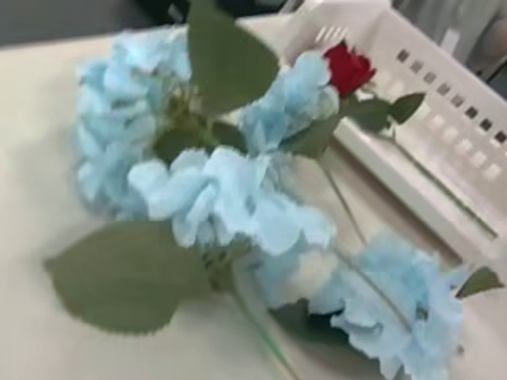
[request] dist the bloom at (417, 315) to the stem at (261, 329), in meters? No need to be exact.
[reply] 0.11 meters.
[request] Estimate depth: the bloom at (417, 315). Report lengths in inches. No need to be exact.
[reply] 17 inches.
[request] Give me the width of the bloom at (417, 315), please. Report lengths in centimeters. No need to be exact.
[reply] 10 centimeters.
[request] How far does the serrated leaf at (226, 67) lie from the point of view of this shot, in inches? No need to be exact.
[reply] 19 inches.
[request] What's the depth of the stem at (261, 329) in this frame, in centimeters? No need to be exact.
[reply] 45 centimeters.
